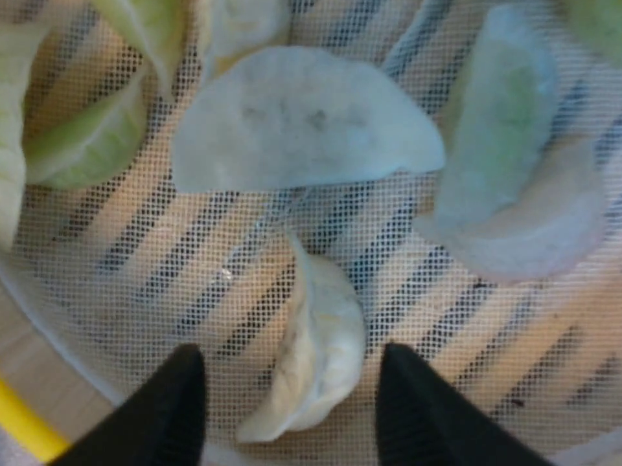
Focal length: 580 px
For this image, is the camera closer to pixel column 437, row 272 or not, when compared with pixel column 15, row 54? no
For this image, is the camera closer to pixel column 444, row 270 or not, when compared with pixel column 195, row 378? no
Estimate depth: pixel column 583, row 54. I need it in inches. Leave out the unit. 5.4
Could you work out the distance between pixel column 444, row 270 and pixel column 583, row 54? I need it in inches. Leave out the unit. 2.3
distance from pixel column 548, row 342 to pixel column 195, row 378? I need it in inches. Leave out the unit. 3.6
